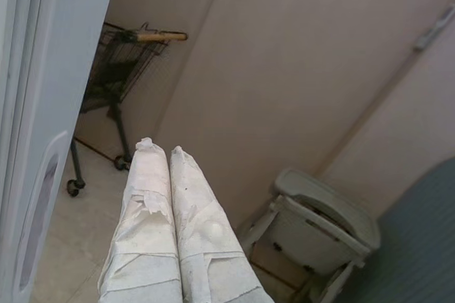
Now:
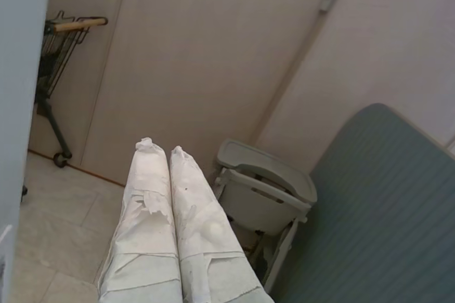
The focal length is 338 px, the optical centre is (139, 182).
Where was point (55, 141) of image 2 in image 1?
[119, 144]
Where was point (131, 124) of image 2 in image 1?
[194, 139]
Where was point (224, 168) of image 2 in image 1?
[280, 195]
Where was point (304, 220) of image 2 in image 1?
[361, 264]
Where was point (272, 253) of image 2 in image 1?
[319, 293]
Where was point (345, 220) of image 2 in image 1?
[409, 274]
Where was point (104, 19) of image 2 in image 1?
[185, 35]
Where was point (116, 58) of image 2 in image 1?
[190, 73]
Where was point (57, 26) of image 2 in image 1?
[139, 36]
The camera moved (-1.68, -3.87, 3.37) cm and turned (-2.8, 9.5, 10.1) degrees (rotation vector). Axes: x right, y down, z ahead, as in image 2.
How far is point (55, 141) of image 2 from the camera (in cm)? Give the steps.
Same point in image 1: (119, 144)
Lens distortion: small
Without the rotation = (119, 144) rotated by (2.8, -9.5, -10.1) degrees = (53, 135)
Parallax in y = 135 - 141 = -6 px, too small to triangulate
Estimated depth ~ 206.1 cm
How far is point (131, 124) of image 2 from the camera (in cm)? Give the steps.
Same point in image 1: (194, 139)
Lens distortion: small
Without the rotation = (194, 139) rotated by (2.8, -9.5, -10.1) degrees = (128, 119)
Parallax in y = 119 - 124 = -5 px, too small to triangulate
Estimated depth ~ 186.4 cm
